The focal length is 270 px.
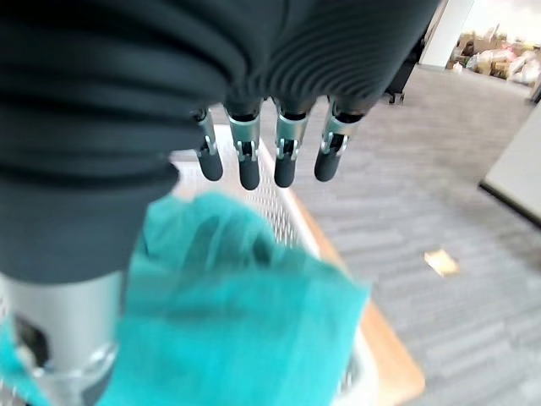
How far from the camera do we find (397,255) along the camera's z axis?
1047mm

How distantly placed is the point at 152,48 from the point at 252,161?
11.6 centimetres

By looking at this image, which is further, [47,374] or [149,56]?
[47,374]

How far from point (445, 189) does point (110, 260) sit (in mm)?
1673

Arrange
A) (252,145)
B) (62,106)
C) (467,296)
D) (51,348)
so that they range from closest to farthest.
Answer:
(62,106)
(51,348)
(252,145)
(467,296)

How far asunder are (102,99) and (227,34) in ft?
0.085

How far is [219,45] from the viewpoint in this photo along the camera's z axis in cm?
5.2

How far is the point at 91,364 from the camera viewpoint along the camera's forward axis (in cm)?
7.6

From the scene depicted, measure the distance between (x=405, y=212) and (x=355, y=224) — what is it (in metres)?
0.277

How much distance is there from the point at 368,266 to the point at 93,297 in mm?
1056

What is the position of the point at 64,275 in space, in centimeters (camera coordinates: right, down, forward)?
(-4.0, 1.2, 5.6)

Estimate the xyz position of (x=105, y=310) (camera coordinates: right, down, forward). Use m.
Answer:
(-0.039, 0.024, 0.069)

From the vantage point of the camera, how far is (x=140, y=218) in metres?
0.063

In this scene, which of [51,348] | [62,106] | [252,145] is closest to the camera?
[62,106]

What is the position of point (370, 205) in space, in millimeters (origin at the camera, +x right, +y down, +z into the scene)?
(521, -46, 1234)

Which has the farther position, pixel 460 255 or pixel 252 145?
pixel 460 255

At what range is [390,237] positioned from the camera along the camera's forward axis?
110.8cm

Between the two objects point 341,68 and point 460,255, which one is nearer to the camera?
point 341,68

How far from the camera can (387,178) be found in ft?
4.617

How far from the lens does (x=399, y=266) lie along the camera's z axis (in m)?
1.016

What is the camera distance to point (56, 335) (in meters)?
0.063

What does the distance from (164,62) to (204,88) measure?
0.011 metres

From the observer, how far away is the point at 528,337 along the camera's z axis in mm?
871
